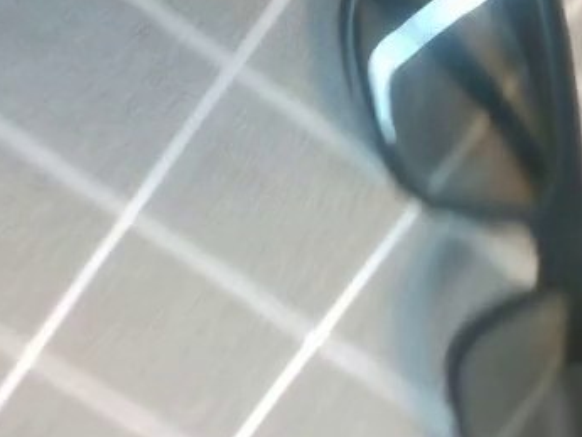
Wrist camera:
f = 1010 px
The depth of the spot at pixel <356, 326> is 22 cm.
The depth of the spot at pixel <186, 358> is 22 cm.
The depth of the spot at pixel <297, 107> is 21 cm.
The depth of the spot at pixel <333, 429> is 23 cm.
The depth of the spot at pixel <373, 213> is 22 cm.
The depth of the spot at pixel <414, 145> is 21 cm.
